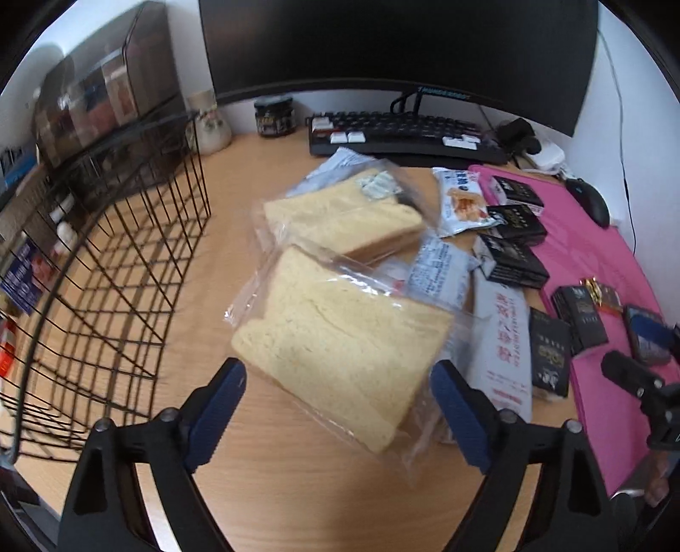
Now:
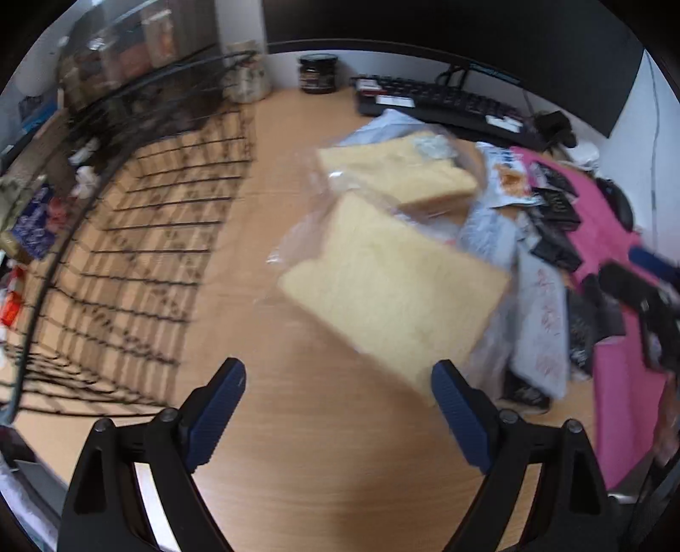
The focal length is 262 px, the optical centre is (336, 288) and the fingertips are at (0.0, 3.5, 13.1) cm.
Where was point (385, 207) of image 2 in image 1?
[323, 260]
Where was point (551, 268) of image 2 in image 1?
[513, 291]
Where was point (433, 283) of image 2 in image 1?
[370, 333]
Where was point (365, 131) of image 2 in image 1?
[314, 176]
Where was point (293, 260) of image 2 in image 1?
[244, 317]
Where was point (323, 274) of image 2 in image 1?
[266, 331]
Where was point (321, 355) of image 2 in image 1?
[273, 407]
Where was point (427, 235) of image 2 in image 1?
[361, 286]
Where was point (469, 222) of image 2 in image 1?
[417, 260]
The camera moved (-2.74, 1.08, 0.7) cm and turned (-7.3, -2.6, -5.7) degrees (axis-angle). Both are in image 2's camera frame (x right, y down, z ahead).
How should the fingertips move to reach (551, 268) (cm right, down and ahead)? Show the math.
Match in image 1: (513, 291)
Lens distortion: too large to triangulate
Depth by eye ≈ 16.4 cm
Right of the camera ≈ 18.1 cm
Down from the camera ≈ -1.7 cm
From the fingertips = (right, down, depth) - fingertips = (18.1, -1.7, 16.4) - (0.0, 3.5, 13.1) = (18.1, -5.2, 3.3) cm
If I closed now, would that point be between the fingertips? no
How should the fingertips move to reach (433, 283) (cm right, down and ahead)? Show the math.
Match in image 1: (370, 333)
Lens distortion: too large to triangulate
Depth by eye ≈ 12.9 cm
Right of the camera ≈ 5.0 cm
Down from the camera ≈ -0.3 cm
From the fingertips = (right, down, depth) - fingertips = (5.0, -0.3, 12.9) - (0.0, 3.5, 13.1) = (5.0, -3.8, -0.2) cm
If I closed now, would that point be between the fingertips? no
